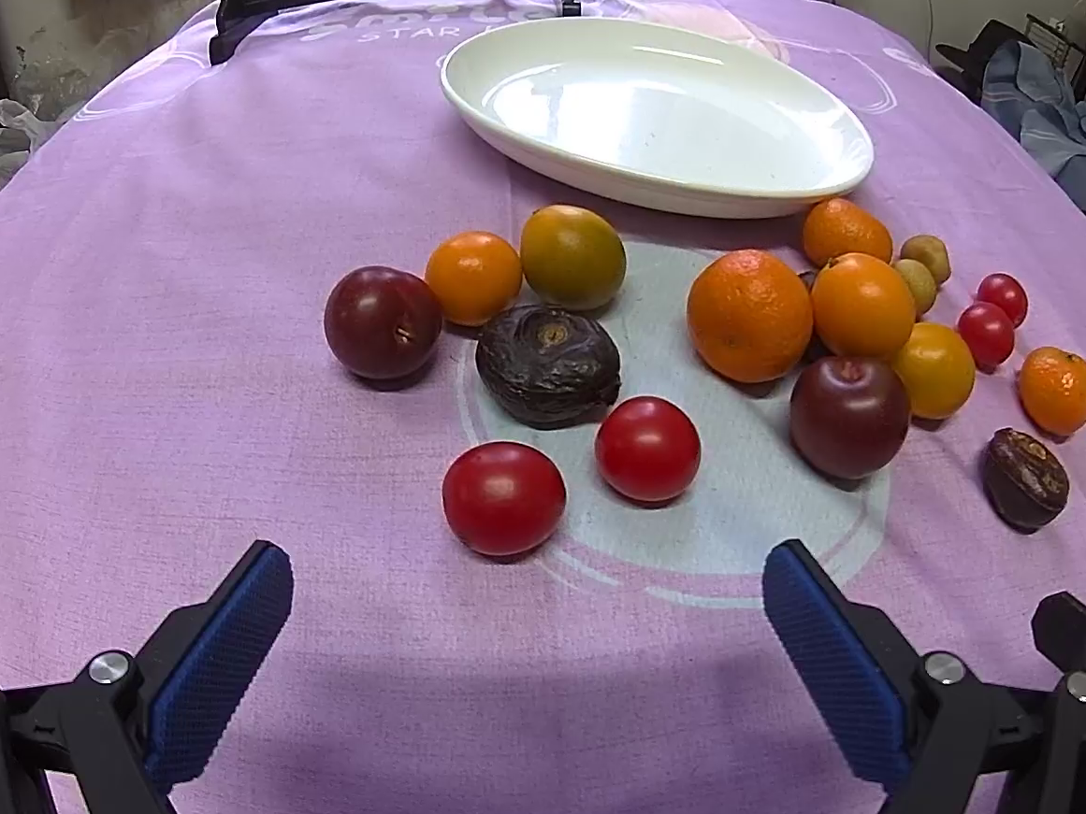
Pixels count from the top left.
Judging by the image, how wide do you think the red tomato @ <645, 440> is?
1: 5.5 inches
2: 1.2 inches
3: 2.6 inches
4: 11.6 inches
2
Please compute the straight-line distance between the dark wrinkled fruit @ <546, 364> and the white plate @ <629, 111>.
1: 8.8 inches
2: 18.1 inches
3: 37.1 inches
1
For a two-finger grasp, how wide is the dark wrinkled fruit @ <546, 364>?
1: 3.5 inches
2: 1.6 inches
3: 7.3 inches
2
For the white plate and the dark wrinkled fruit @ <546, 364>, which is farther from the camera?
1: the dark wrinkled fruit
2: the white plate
2
